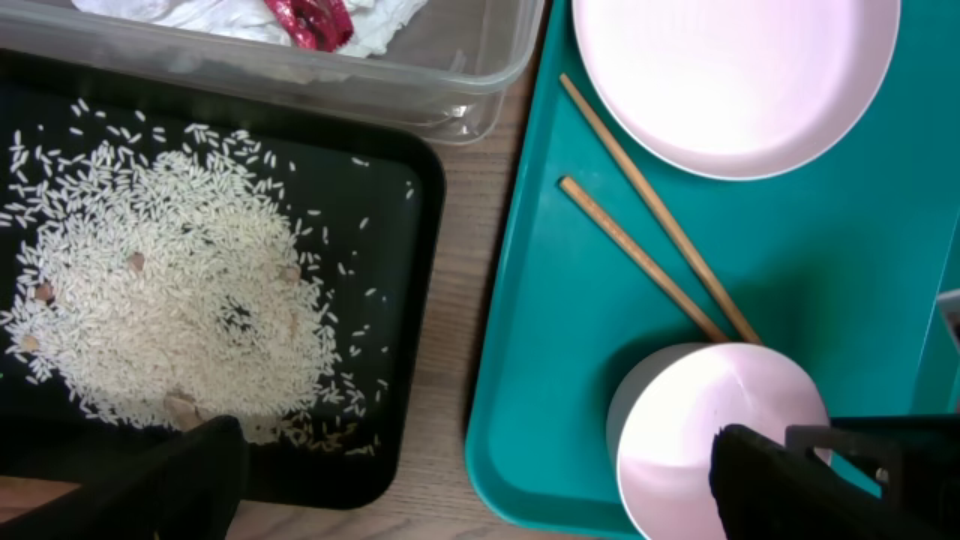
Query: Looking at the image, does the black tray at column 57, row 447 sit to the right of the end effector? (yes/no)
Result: No
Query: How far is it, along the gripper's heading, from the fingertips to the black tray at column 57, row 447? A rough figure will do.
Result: 11 centimeters.
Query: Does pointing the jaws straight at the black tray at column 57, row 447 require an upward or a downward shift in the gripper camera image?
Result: Down, toward the black tray at column 57, row 447.
